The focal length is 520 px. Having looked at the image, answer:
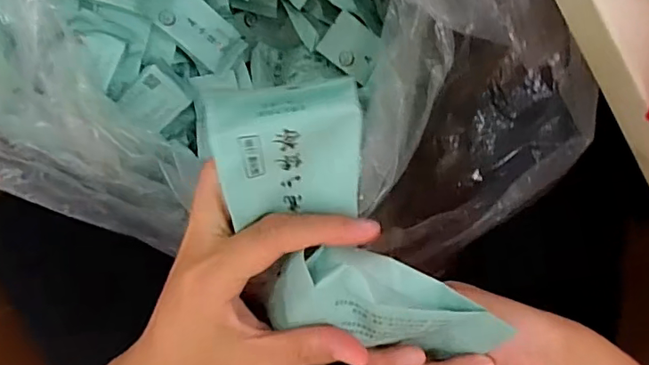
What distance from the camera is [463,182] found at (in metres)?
0.570

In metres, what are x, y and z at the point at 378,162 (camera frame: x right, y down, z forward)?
(0.054, -0.019, 0.504)

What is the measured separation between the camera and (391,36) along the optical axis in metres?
0.518

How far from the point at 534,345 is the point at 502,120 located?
325mm

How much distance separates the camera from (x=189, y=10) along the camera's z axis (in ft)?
1.956

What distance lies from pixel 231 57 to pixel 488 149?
315 mm

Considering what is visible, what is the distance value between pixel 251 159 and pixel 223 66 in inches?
17.83

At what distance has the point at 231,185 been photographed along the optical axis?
0.669ft

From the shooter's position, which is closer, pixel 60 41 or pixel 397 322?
pixel 397 322

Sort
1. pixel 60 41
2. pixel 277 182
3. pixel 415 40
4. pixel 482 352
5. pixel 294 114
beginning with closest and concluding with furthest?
pixel 294 114
pixel 277 182
pixel 482 352
pixel 415 40
pixel 60 41

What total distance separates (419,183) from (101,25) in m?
0.392

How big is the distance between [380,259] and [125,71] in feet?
1.564

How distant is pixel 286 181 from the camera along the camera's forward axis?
0.214m

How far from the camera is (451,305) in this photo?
0.771ft

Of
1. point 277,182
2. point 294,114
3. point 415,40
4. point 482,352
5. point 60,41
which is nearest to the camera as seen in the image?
point 294,114

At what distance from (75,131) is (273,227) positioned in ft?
1.324

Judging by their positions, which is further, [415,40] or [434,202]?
[434,202]

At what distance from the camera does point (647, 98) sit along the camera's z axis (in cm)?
28.2

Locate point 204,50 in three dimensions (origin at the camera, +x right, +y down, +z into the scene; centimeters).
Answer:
(-13.6, -15.0, 60.9)

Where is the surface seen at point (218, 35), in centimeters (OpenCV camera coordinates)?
(-12.0, -16.8, 61.2)

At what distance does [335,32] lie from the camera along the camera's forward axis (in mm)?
599

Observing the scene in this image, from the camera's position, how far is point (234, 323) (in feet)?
0.763

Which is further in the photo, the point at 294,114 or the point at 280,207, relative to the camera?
the point at 280,207
